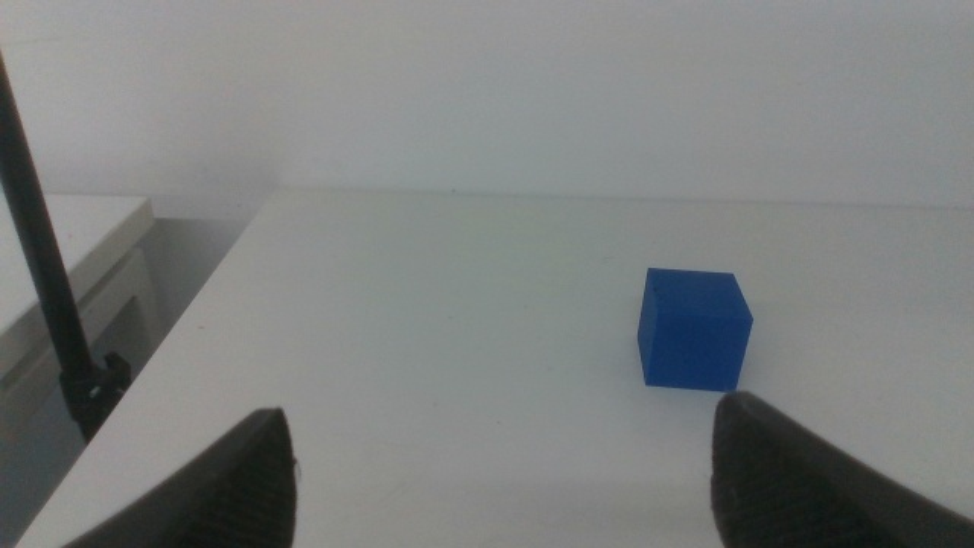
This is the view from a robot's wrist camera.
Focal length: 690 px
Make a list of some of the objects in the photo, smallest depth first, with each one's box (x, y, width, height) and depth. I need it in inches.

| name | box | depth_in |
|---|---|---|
| blue cube | [638, 268, 115, 123] | 14.4 |
| black metal pole | [0, 53, 129, 387] | 16.6 |

